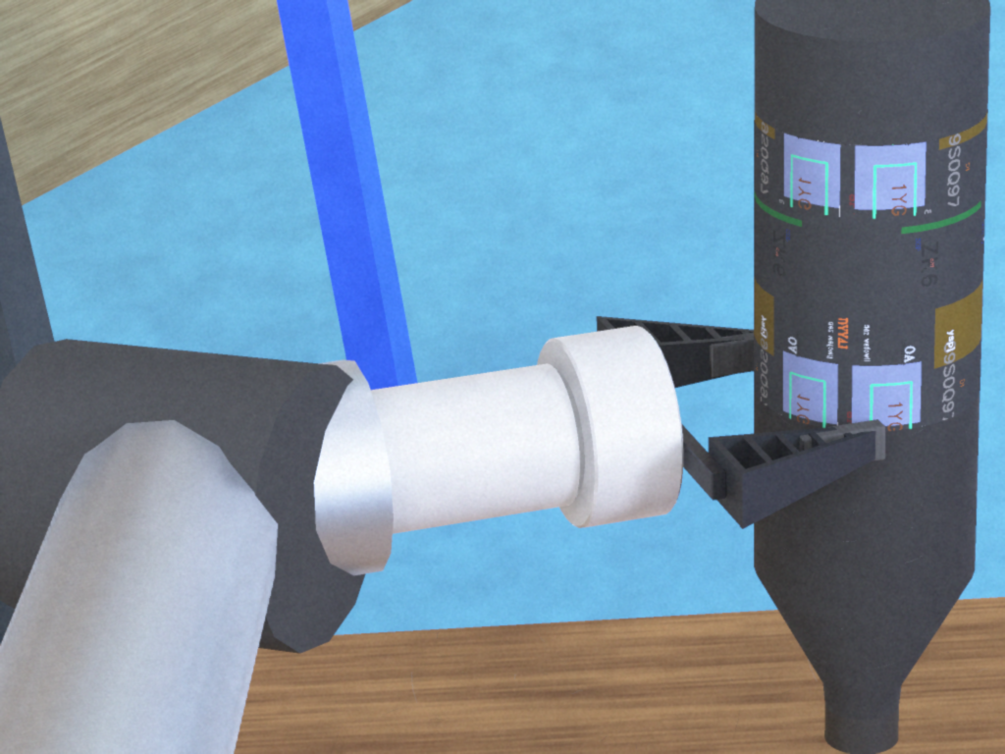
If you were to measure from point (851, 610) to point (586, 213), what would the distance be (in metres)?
2.302

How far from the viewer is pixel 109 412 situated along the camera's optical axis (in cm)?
133.4

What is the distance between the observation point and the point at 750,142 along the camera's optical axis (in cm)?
379.9

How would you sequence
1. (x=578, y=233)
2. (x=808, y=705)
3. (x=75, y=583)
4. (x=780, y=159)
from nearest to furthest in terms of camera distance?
(x=75, y=583)
(x=780, y=159)
(x=808, y=705)
(x=578, y=233)

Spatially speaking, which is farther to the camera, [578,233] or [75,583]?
[578,233]

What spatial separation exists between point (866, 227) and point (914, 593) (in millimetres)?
155

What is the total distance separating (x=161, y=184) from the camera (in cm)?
390.9

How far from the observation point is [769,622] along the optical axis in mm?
1677

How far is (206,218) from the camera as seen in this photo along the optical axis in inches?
150.75

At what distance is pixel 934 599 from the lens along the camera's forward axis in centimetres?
144.0

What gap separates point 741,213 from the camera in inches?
144.74

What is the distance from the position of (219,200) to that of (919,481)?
249.4cm

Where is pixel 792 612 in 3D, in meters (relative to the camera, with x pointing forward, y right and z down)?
(1.454, 0.114, 0.092)

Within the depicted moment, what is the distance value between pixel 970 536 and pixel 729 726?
20.7cm

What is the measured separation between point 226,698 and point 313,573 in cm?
19.9

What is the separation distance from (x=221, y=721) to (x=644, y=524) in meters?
2.107

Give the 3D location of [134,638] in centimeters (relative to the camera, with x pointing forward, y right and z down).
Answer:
(113.0, -11.2, 8.0)

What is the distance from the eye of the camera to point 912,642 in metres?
1.457

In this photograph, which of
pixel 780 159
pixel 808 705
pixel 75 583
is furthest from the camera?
pixel 808 705

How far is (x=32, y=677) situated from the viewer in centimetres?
109.9

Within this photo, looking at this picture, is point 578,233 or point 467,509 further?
point 578,233

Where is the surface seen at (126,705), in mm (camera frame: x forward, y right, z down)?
(1082, -110, 96)

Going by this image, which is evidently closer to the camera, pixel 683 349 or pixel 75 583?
pixel 75 583
